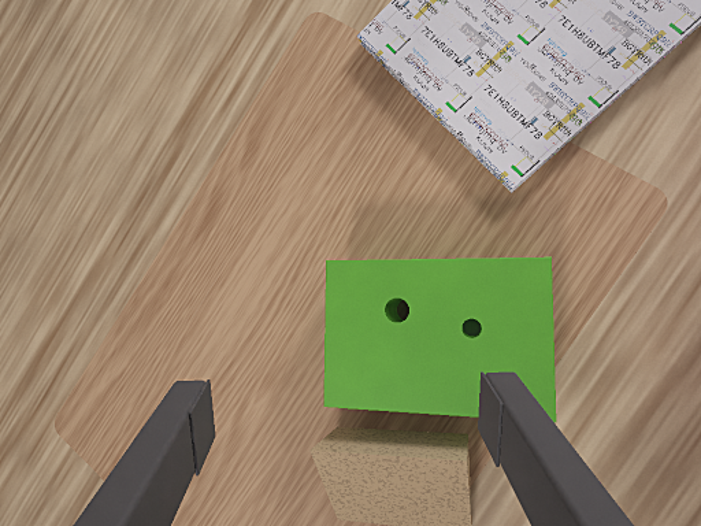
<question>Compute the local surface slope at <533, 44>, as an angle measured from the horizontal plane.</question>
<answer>~0 degrees</answer>
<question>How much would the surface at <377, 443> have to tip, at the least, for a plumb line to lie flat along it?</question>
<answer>~0 degrees</answer>
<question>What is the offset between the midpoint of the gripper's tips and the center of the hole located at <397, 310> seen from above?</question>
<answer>~3.2 centimeters</answer>
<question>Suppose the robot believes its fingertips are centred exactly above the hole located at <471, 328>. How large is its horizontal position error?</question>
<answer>~4.8 centimeters</answer>
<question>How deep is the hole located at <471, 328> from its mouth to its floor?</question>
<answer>~1.6 centimeters</answer>
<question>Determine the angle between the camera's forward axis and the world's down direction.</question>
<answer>~16 degrees</answer>
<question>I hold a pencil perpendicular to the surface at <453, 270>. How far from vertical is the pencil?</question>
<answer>~0 degrees</answer>
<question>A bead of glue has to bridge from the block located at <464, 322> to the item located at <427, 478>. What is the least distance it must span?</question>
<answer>~1.8 centimeters</answer>
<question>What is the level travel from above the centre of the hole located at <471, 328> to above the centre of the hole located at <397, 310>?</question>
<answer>~3.9 centimeters</answer>
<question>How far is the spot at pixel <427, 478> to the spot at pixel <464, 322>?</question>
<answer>~8.2 centimeters</answer>
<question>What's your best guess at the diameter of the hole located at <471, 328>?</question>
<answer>~1.0 centimeters</answer>
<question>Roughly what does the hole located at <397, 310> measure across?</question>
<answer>~1.3 centimeters</answer>
